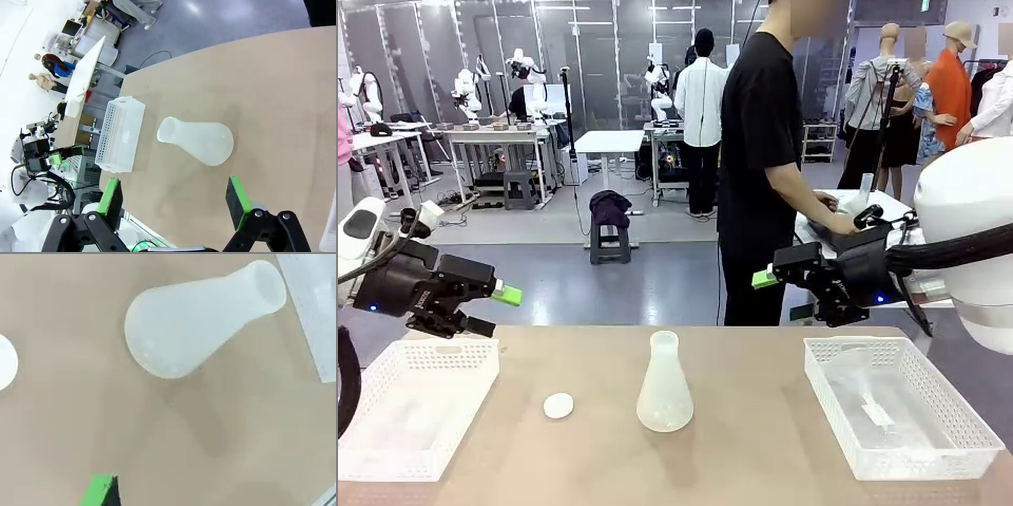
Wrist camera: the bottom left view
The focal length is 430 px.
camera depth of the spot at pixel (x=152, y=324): 43 cm
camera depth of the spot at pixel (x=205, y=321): 40 cm
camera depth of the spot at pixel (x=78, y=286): 43 cm
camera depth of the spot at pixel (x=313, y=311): 64 cm
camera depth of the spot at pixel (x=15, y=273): 39 cm
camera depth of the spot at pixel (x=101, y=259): 46 cm
